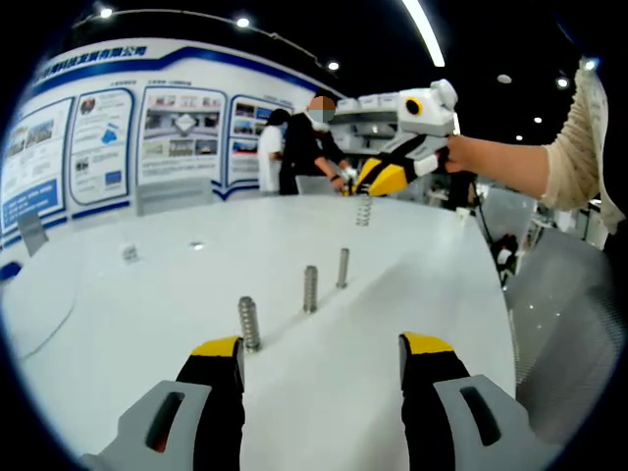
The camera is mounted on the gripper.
(1) Which object, point (386,180) or point (179,120), has more distance to the camera?
Solution: point (179,120)
(2) For point (441,349) and point (287,325), which is farther from the camera?
Solution: point (287,325)
(3) What's the distance to point (228,89) from the camera position? Answer in inches.
Solution: 66.2 in
(4) Does point (238,150) lie farther from the camera than point (240,208)? True or false?
Solution: true
(5) Q: distance between point (228,89) and point (386,180)? Answer in inches.
Solution: 94.5 in
(6) What is the Euclidean distance between point (238,150) and point (240,208)? Answer in inches.
Solution: 61.7 in
